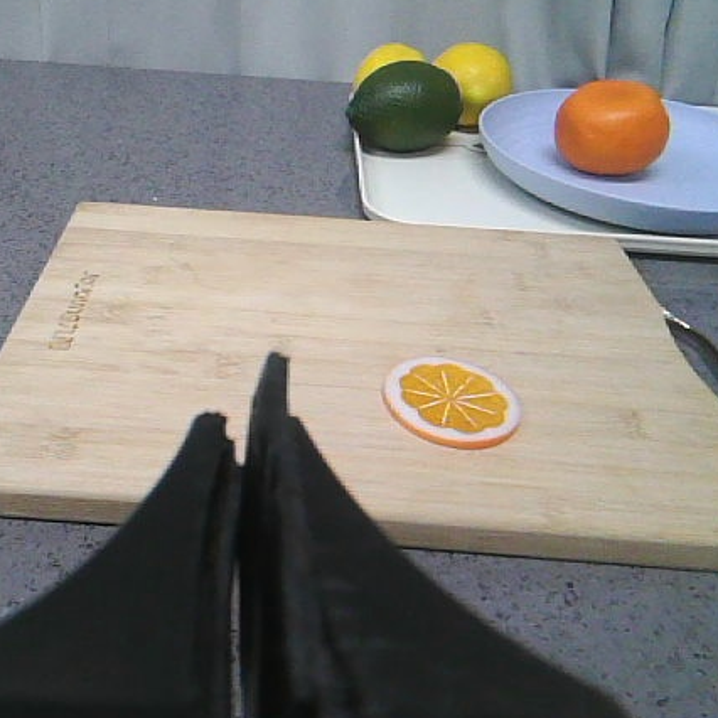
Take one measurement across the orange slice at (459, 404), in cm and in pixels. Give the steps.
Actual size ~ 5.8 cm
Endpoints: (384, 383), (520, 422)
Apparent size = sqrt((520 - 384)**2 + (422 - 383)**2) = 141 px
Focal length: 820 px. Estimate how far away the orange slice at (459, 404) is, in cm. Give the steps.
Depth = focal length * actual size / apparent size = 820 * 5.8 / 141 = 33.7 cm
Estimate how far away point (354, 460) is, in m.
0.329
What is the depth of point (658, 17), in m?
0.745
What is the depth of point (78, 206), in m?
0.503
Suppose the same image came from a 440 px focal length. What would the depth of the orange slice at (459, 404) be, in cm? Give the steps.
Depth = focal length * actual size / apparent size = 440 * 5.8 / 141 = 18.1 cm
